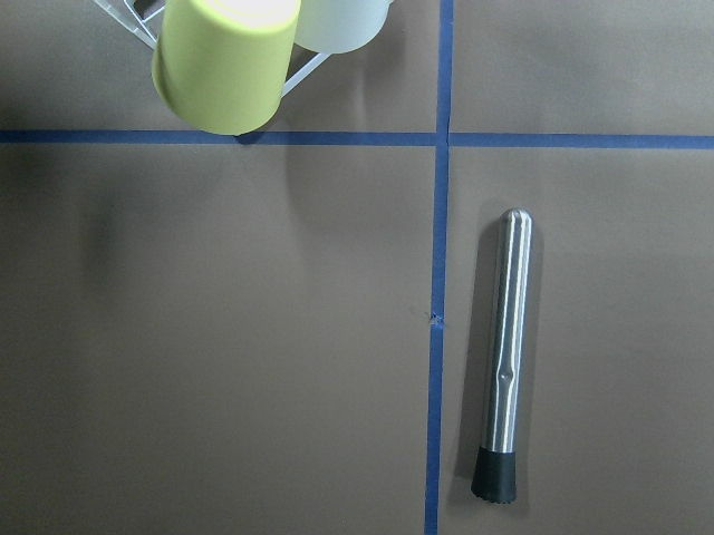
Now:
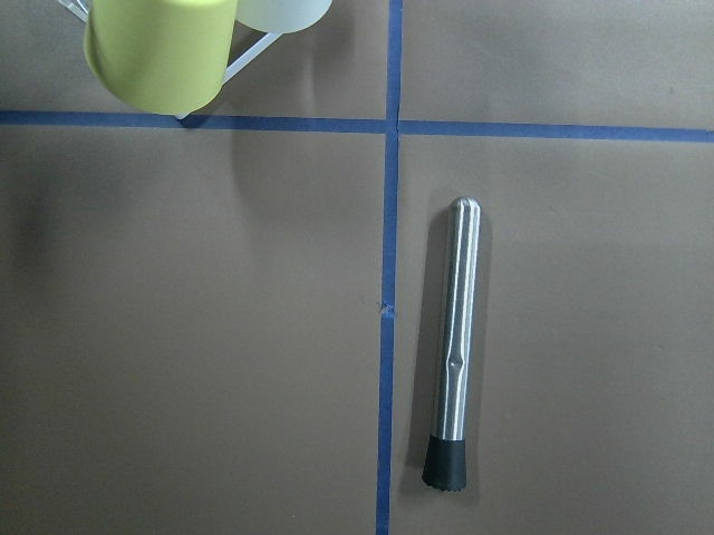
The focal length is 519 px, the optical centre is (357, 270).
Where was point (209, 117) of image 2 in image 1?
[264, 133]
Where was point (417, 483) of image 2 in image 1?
[466, 493]
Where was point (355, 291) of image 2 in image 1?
[404, 302]
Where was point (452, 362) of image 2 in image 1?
[502, 375]
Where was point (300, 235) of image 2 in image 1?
[351, 247]
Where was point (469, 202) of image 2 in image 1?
[520, 213]
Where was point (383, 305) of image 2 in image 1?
[432, 316]
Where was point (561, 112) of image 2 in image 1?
[616, 121]
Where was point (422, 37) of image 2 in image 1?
[472, 50]
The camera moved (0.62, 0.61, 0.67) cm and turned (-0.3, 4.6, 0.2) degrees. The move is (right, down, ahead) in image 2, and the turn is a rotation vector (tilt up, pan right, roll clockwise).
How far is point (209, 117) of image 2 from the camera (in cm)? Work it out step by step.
Same point in image 1: (264, 133)
Lens distortion: small
Without the rotation = (264, 133) rotated by (0.3, -4.6, -0.2) degrees = (220, 128)
Shift in x = 220 - 209 = 11 px
Pixels from centre = 220 - 357 = -137 px
Depth = (focal length * move right - pixels from centre * move ahead) / shift = (519 * 0.62 - (-137) * 0.67) / 11 = (321.78 - (-91.79)) / 11 = 413.57 / 11 = 37.6 cm
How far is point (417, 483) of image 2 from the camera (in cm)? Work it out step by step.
Same point in image 1: (466, 493)
Lens distortion: small
Without the rotation = (466, 493) rotated by (0.3, -4.6, -0.2) degrees = (424, 487)
Shift in x = 424 - 417 = 7 px, too small to triangulate
Estimated depth ≈ 39.2 cm
